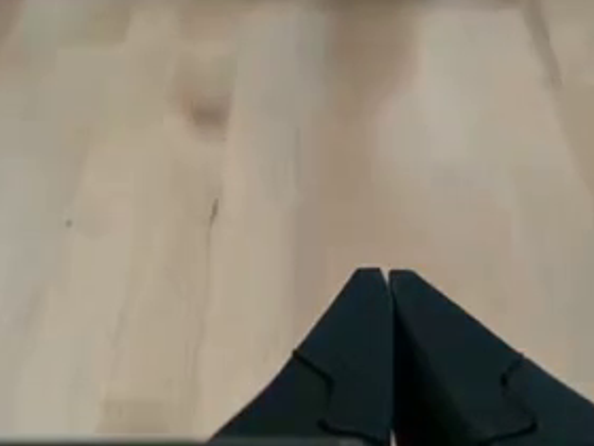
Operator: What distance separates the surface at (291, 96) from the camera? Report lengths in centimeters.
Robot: Roughly 50.1 centimeters from the viewpoint.
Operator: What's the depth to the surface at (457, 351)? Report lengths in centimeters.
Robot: Its depth is about 7.7 centimeters.
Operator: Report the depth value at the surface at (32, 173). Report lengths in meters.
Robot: I'd estimate 0.455 meters.
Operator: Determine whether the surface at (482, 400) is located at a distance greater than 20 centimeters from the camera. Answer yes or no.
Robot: no
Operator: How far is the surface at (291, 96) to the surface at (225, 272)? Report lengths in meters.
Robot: Looks like 0.162 meters.
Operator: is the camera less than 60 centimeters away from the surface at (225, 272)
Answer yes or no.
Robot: yes
